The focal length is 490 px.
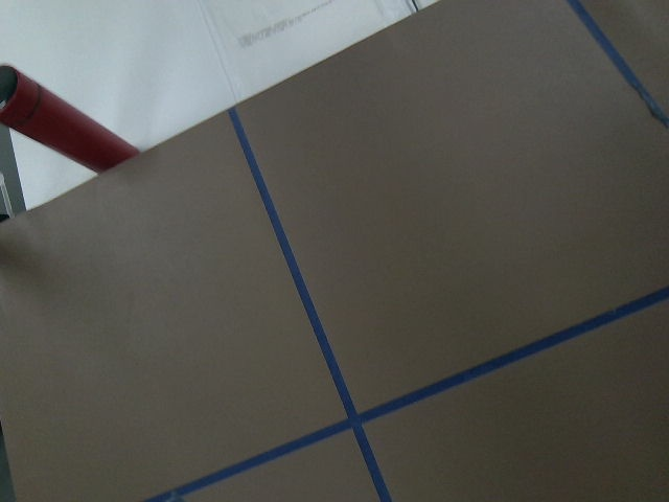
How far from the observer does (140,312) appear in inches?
20.64

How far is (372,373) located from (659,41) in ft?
1.401

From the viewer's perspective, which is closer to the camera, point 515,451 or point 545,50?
point 515,451

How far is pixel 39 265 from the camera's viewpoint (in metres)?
0.559

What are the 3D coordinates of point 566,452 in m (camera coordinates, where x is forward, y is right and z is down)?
(0.423, 0.202, 0.173)

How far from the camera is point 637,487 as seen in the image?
40.9cm

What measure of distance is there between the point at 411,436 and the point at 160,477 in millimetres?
255

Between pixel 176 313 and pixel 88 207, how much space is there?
0.170 meters

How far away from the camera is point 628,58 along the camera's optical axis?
47.4 centimetres

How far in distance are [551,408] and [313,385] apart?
218 millimetres

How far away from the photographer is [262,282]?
0.503 meters

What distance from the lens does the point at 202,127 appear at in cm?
54.9

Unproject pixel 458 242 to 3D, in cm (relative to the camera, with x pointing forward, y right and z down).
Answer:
(47.3, 12.0, -1.2)

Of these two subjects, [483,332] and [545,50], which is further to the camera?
[545,50]

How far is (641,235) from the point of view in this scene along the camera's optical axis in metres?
0.442

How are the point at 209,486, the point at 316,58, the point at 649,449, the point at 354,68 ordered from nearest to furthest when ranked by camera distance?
1. the point at 649,449
2. the point at 209,486
3. the point at 354,68
4. the point at 316,58

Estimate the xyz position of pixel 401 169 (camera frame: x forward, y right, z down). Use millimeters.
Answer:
(498, 68, -86)

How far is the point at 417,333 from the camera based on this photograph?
465mm

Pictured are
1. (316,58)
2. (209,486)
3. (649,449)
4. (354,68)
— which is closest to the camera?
(649,449)

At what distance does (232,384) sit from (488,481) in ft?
0.843

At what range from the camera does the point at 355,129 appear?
51.5 cm

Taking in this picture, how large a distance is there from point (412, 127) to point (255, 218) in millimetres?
190
